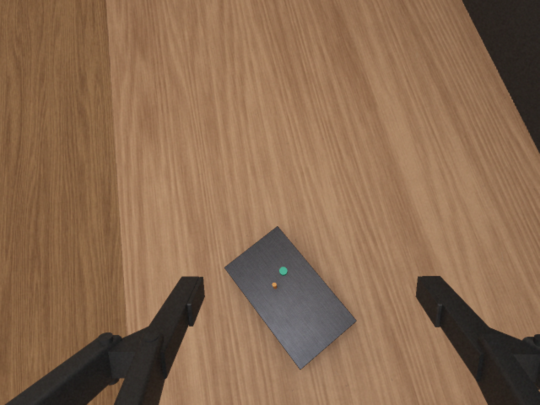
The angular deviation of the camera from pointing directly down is 20 deg.
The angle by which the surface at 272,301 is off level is 0 deg.
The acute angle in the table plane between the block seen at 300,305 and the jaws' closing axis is 52 deg.
